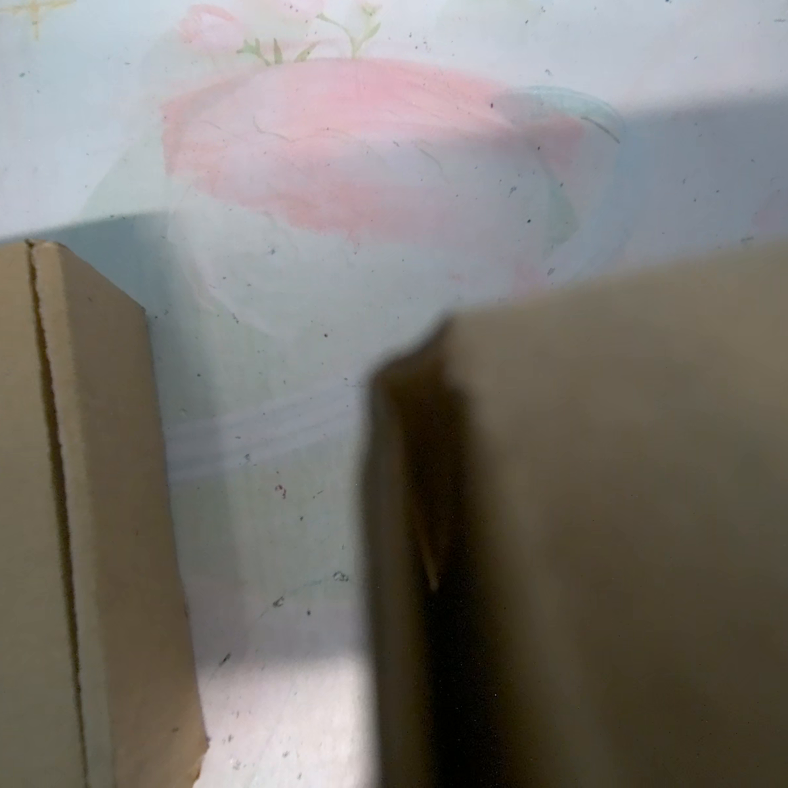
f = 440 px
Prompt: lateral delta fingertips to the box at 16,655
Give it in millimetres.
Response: 99 mm left

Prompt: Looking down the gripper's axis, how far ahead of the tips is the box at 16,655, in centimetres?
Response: 1.0 cm

